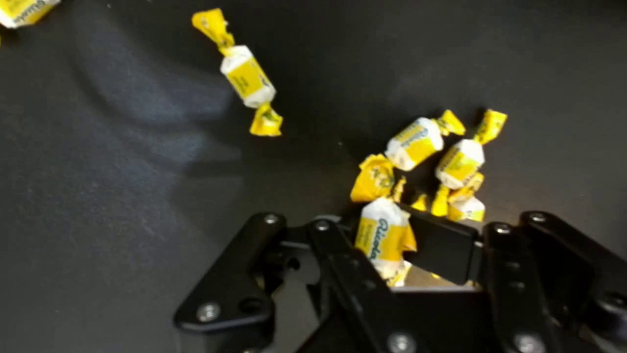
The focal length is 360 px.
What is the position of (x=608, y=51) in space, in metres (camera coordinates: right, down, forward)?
(0.147, -0.064, 0.181)

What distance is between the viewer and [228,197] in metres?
0.186

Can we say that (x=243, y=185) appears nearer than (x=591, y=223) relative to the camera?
Yes

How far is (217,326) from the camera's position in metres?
0.082

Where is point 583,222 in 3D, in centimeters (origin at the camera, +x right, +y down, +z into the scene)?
(16.5, 2.8, 22.2)

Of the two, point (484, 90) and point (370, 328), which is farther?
point (484, 90)

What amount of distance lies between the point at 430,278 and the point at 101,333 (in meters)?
0.197

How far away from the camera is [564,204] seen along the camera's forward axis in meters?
0.215

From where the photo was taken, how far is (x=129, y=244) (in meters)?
0.189

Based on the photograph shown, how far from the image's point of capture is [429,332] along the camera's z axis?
0.081 meters

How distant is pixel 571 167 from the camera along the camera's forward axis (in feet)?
0.673

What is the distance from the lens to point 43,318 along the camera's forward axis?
19.9 cm

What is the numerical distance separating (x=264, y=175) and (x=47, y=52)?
0.345 ft

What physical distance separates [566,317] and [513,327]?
42 mm

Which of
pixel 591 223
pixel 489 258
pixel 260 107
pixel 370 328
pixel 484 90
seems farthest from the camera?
pixel 591 223

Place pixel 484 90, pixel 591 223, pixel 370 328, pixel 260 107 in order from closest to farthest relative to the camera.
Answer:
1. pixel 370 328
2. pixel 260 107
3. pixel 484 90
4. pixel 591 223

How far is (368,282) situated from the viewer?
0.298ft

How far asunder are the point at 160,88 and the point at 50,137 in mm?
56

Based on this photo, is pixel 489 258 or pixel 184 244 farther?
pixel 184 244

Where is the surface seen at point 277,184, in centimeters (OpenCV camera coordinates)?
(-2.0, 0.4, 18.7)

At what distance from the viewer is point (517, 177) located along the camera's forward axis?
0.667 ft

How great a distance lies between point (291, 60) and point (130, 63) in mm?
70

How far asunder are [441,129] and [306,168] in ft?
0.226
